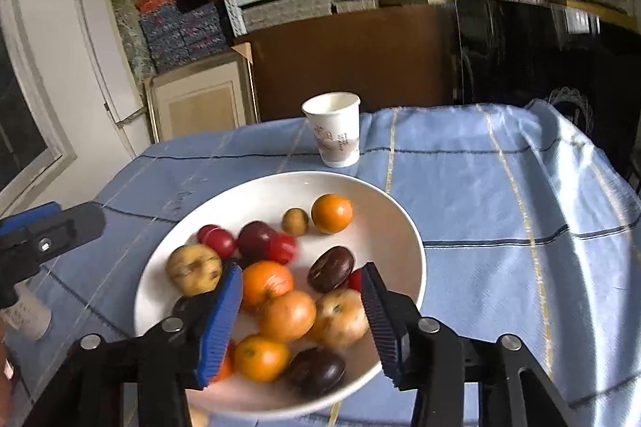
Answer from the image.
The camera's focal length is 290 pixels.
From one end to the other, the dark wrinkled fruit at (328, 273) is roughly 4.0 cm.
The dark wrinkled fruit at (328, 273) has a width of 2.7 cm.
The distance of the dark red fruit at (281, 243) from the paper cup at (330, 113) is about 16.9 cm.
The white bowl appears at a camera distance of 25.5 cm.
